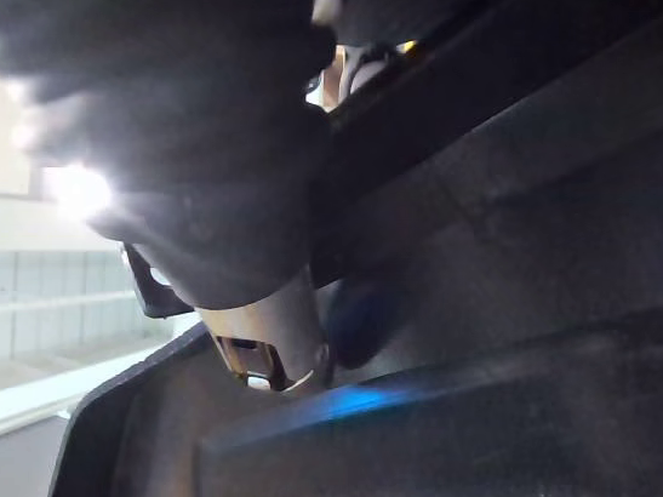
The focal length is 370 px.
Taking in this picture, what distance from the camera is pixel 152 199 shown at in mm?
59

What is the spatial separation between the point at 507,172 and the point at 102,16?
0.095 metres

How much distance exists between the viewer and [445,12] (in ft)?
0.282

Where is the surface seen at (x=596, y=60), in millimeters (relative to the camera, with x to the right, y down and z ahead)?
(62, -44, 88)

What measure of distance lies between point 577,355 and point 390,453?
5.6 cm

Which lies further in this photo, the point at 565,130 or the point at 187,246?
the point at 565,130

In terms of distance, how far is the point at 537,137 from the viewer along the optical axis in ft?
0.316

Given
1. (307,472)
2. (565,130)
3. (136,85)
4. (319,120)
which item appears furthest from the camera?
(307,472)

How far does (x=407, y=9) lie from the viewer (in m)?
0.085

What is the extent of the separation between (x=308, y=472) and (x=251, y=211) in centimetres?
9.4

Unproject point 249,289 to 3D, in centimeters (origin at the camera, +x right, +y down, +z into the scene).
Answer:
(-1.8, 0.9, 7.7)

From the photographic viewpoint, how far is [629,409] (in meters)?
0.085

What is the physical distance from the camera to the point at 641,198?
0.088 m

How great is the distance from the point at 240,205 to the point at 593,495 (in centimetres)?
9.8

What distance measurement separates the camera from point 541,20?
0.268 ft

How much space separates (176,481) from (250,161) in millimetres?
147

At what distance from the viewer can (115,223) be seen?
6.0 centimetres

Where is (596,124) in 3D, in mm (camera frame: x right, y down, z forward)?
(63, -30, 91)

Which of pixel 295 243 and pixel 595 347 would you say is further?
pixel 595 347

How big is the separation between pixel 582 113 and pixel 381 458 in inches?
4.14

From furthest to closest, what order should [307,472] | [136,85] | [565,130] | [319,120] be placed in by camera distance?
[307,472]
[565,130]
[319,120]
[136,85]

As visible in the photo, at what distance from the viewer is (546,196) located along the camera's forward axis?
3.88 inches

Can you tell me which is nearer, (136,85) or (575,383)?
(136,85)
